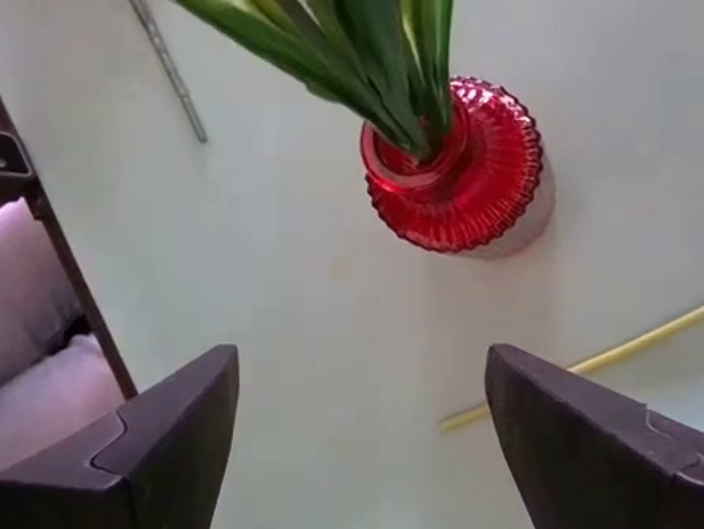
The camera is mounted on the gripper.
* **the red vase left/right of gripper:** Right.
* **forward TCP travel left to the red vase:** 40 mm.
* **the red vase above/below tool axis (wrist cam):** Up 39 mm.
